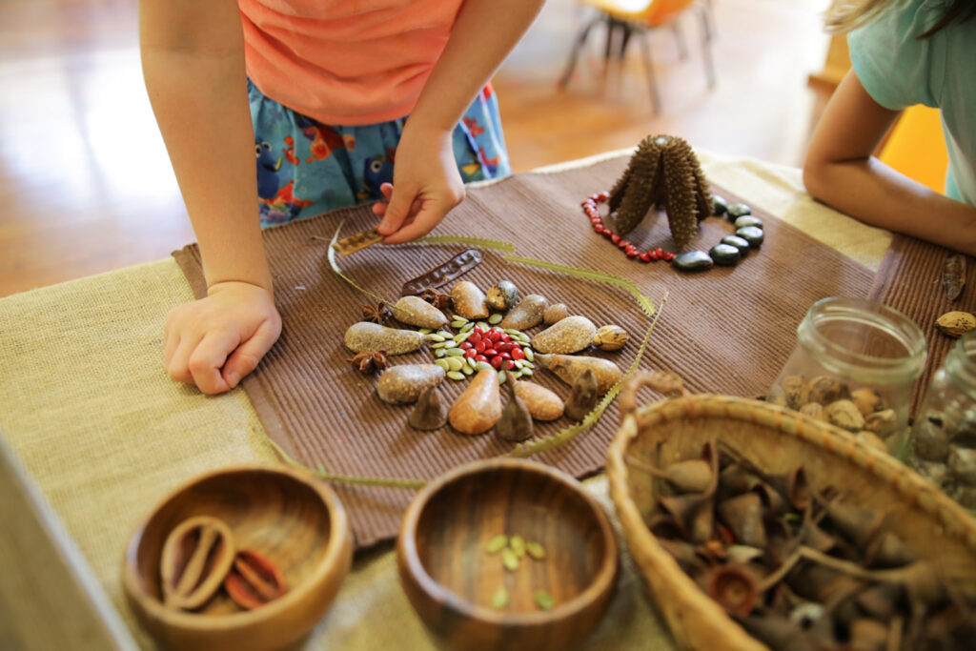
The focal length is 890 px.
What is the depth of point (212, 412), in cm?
53.4
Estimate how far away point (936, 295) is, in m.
0.651
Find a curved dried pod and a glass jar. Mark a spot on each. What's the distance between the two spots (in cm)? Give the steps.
Curved dried pod: at (195, 561), depth ≈ 40.7 cm
Glass jar: at (854, 370), depth ≈ 47.5 cm
Difference across the image ≈ 33.9 cm
Depth difference = 47.5 - 40.7 = 6.8 cm
Total distance = sqrt(difference across the image^2 + depth difference^2) = sqrt(33.9^2 + 6.8^2) = 34.6 cm
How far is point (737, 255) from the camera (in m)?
0.695
